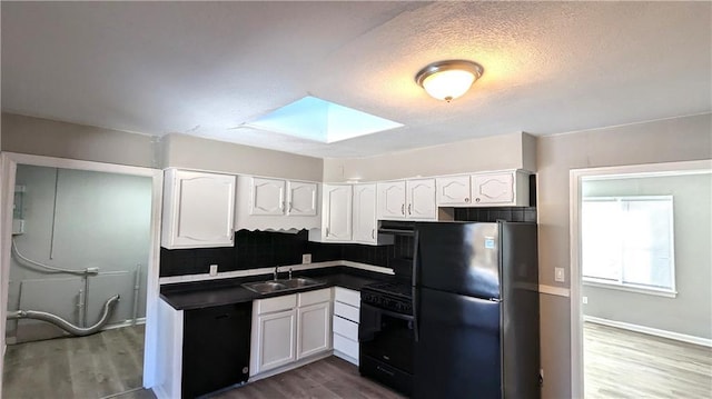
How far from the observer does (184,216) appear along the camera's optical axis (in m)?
3.03

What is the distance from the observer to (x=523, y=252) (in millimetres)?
2658

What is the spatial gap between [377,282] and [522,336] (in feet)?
5.08

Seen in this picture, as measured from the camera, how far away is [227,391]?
3.02 m

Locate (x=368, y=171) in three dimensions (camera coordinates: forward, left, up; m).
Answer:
(3.92, -0.15, 0.33)

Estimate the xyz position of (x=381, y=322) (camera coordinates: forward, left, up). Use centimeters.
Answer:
(318, -24, -120)

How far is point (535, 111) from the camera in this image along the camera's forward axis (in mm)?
2242

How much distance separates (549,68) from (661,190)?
15.9ft

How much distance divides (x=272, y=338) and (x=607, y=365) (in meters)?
3.80

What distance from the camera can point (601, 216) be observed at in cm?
543

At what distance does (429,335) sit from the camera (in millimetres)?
2744

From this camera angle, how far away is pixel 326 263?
4426 mm

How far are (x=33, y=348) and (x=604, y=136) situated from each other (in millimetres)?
6307

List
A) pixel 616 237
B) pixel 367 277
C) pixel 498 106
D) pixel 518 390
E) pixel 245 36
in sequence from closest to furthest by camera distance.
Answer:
pixel 245 36 < pixel 498 106 < pixel 518 390 < pixel 367 277 < pixel 616 237

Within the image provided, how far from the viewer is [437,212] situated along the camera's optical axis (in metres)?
3.22

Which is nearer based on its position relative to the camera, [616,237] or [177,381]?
[177,381]

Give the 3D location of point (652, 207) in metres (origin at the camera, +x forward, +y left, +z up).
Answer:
(4.90, -4.43, -0.12)

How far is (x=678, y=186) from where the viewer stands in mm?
4711

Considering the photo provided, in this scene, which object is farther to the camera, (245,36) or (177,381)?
(177,381)

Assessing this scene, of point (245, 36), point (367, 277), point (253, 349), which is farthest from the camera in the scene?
point (367, 277)

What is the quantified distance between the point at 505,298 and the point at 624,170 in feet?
4.37

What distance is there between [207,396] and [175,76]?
2700 millimetres

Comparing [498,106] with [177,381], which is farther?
[177,381]
